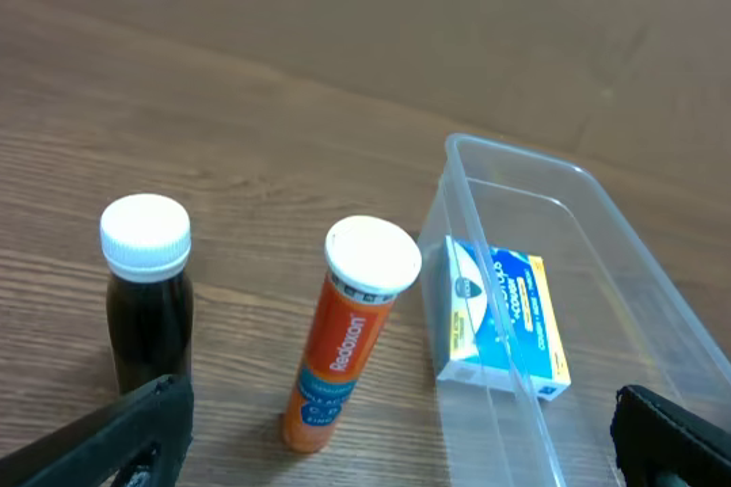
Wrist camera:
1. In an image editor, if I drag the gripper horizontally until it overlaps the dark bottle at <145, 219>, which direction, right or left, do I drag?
Left
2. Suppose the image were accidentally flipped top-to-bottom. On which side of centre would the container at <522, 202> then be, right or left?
Right
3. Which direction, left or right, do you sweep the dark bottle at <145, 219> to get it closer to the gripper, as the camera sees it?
Right
